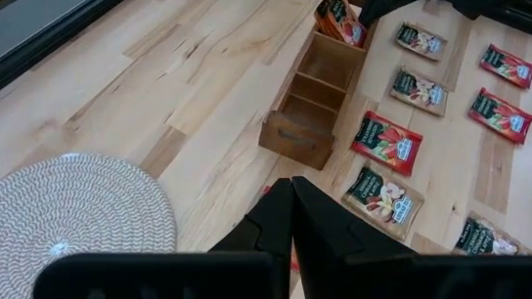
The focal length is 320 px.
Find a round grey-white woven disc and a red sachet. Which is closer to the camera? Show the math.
Round grey-white woven disc: pixel (80, 203), depth ≈ 30.5 cm
Red sachet: pixel (386, 143), depth ≈ 38.3 cm
Comparison: 30.5 < 38.3
Answer: round grey-white woven disc
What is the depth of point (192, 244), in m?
0.304
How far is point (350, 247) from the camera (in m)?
0.061
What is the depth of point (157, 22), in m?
0.456
